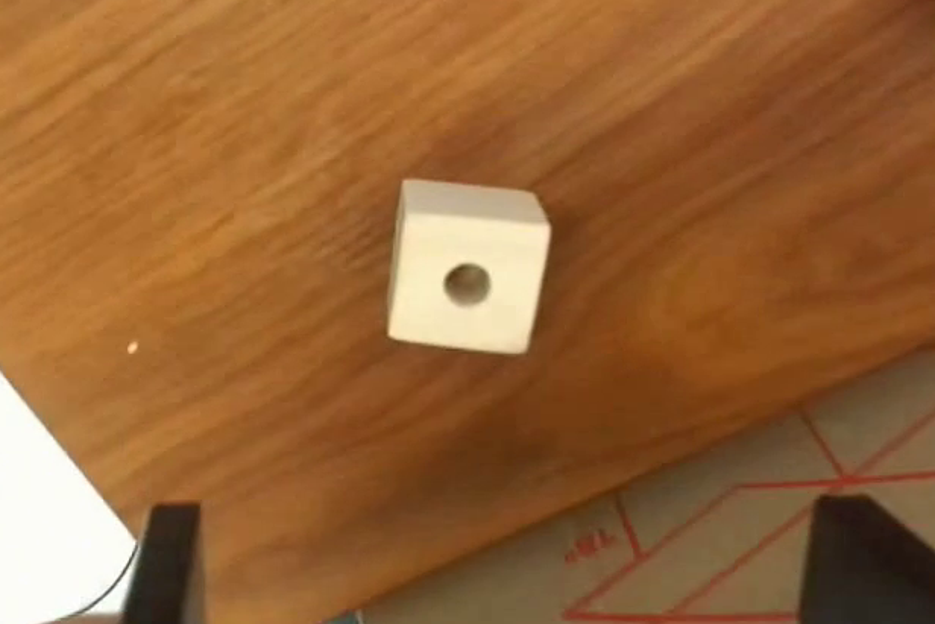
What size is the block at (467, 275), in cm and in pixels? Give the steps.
Actual span: about 3.5 cm
Edges: (460, 347), (477, 187)
Span in pixels = sqrt((477 - 460)^2 + (347 - 187)^2) = 161 px
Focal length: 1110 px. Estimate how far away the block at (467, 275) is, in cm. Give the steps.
Depth = focal length * actual span / span in pixels = 1110 * 3.5 / 161 = 24.1 cm
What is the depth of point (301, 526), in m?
0.30
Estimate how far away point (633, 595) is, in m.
0.26
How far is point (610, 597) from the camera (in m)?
0.26
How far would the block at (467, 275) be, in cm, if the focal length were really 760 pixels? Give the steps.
Depth = focal length * actual span / span in pixels = 760 * 3.5 / 161 = 16.5 cm
